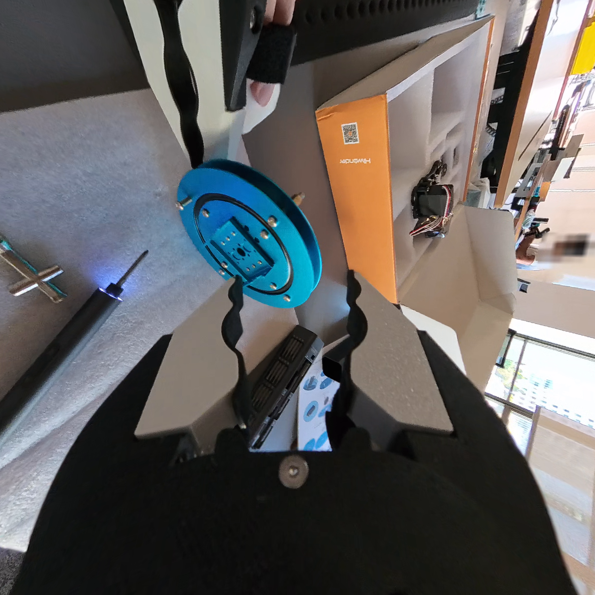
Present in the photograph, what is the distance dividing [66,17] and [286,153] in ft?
0.58

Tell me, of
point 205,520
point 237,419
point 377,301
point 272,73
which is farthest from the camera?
point 272,73

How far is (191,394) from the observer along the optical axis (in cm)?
7.0

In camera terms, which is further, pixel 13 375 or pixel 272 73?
pixel 13 375

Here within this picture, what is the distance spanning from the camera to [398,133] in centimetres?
36.9

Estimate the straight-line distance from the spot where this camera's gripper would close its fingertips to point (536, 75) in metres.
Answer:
1.40

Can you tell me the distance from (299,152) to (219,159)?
0.16 metres

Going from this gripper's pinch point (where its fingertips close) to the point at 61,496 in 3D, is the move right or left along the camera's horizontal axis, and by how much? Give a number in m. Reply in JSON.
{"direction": "left", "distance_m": 0.046}

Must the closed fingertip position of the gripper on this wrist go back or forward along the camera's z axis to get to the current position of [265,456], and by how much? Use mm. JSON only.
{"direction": "back", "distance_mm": 101}

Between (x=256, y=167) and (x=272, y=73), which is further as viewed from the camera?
(x=256, y=167)

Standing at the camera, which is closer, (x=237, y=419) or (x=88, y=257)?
(x=237, y=419)

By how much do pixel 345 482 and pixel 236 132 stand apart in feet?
0.56

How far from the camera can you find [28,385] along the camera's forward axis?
0.15 meters

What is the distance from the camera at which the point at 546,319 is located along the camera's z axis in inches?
136.19

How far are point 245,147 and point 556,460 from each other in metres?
4.06

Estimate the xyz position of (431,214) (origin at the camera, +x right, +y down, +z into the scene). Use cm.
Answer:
(20.2, -12.6, 37.8)

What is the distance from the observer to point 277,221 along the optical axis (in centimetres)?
14.1

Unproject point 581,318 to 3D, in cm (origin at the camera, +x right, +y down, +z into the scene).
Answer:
(378.6, 28.3, 332.8)

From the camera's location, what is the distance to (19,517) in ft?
0.59

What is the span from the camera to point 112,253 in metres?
0.18

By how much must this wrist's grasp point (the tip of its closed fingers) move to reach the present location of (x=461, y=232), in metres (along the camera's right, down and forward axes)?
(0.367, -0.131, 0.402)

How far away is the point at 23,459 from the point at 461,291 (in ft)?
2.38

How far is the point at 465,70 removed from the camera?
397 millimetres

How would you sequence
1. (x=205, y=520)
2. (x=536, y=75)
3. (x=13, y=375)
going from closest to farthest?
(x=205, y=520) → (x=13, y=375) → (x=536, y=75)

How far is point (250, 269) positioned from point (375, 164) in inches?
7.68

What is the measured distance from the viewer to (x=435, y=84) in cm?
42.6

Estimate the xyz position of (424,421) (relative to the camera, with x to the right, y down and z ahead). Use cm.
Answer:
(3.2, 3.1, 6.3)
